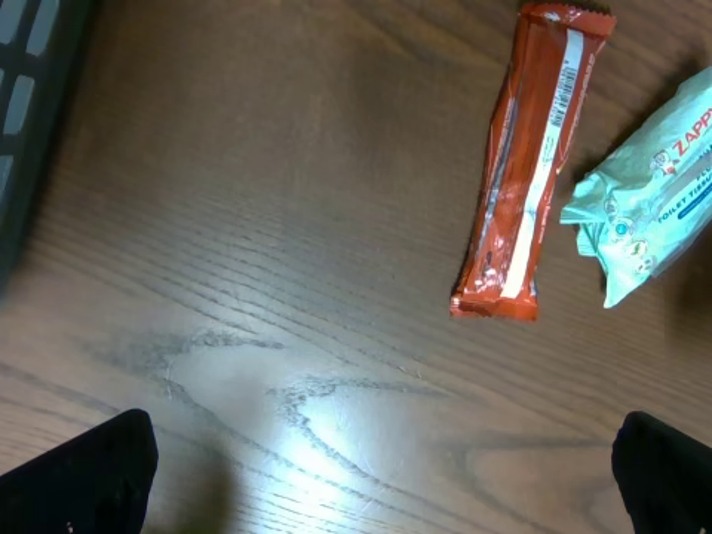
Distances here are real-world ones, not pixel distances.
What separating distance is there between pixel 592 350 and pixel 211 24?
29.6 centimetres

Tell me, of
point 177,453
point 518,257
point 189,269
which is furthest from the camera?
point 177,453

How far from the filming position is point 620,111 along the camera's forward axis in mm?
272

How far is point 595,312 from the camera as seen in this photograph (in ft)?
0.966

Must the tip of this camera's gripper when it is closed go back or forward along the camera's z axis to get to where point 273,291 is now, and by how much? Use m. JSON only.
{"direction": "forward", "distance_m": 0.193}

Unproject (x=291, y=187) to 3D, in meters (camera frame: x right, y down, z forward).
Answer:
(-0.036, -0.045, 0.277)

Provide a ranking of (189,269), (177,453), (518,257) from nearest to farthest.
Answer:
(518,257), (189,269), (177,453)

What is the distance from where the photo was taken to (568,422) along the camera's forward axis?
30.8 centimetres

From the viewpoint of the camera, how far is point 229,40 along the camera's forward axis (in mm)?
262

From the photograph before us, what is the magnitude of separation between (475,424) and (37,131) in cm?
29.4

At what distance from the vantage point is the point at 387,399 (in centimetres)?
30.2

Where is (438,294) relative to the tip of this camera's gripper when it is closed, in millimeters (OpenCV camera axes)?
(46, -17, 195)

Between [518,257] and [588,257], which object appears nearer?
[518,257]

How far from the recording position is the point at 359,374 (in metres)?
0.299

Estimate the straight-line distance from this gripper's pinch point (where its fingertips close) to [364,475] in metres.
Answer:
0.239

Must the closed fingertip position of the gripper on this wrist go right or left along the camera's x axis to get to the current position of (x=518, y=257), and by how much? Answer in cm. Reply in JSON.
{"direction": "right", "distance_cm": 8.6}

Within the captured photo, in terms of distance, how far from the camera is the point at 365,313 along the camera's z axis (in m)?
0.291

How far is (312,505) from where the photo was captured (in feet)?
1.031

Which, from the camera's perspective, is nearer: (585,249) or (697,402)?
(585,249)

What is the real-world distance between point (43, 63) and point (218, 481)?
0.249 m

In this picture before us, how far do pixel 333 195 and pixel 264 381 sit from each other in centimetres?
12.1

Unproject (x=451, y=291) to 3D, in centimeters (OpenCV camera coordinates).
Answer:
(5.8, 1.5, 29.0)

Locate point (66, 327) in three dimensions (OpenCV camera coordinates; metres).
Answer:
(-0.169, 0.035, 0.289)

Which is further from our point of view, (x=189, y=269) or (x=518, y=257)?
(x=189, y=269)

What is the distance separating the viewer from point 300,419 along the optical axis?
30.3 centimetres

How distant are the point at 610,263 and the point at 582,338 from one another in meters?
0.060

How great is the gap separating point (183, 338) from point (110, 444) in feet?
0.704
